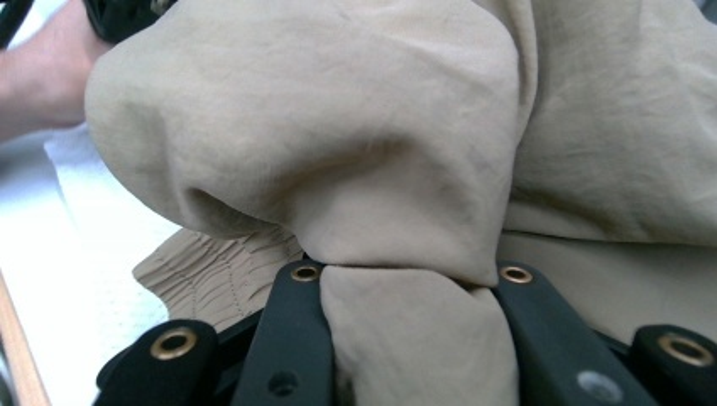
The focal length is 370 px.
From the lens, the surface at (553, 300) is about 6.8 centimetres away.
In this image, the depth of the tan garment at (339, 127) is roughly 7.1 centimetres.
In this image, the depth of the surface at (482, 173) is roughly 7.4 centimetres.
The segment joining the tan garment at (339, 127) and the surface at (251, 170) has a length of 2.0 centimetres.
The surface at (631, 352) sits 6.2 centimetres from the camera.
